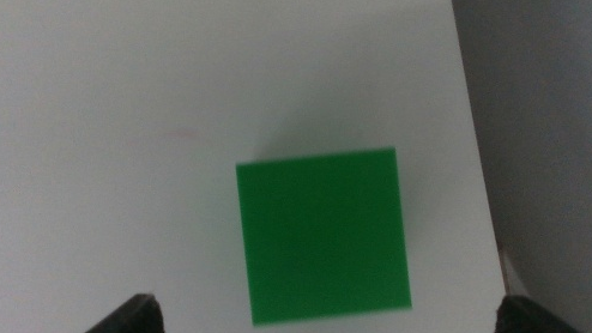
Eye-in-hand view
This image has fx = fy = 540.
**How much jaw opening does the green cube seen at (x=322, y=235) require in m? No need to be exact. Leave out the unit.**
0.05

**Range to the green cube seen at (x=322, y=235) in m? No need to be exact. Leave out the unit.**
0.16

